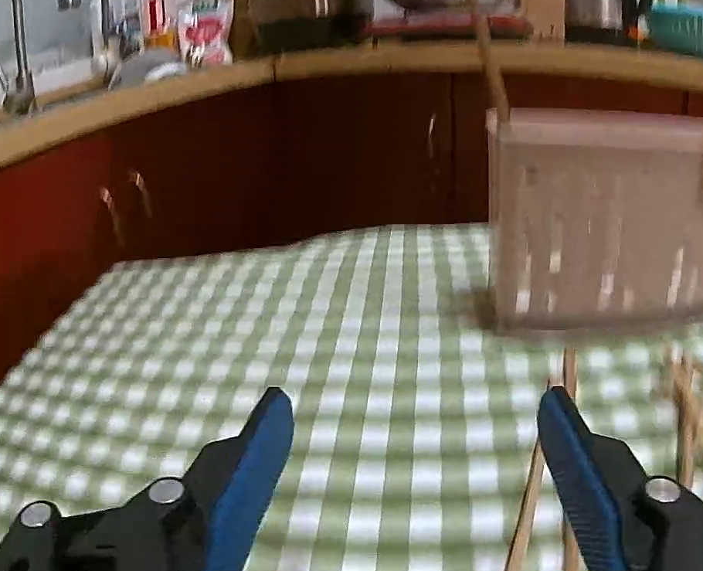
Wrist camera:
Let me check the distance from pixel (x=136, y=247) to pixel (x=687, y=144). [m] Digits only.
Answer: 0.674
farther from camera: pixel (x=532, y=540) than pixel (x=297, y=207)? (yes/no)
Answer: No.
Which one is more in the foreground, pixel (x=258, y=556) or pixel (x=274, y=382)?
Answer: pixel (x=258, y=556)
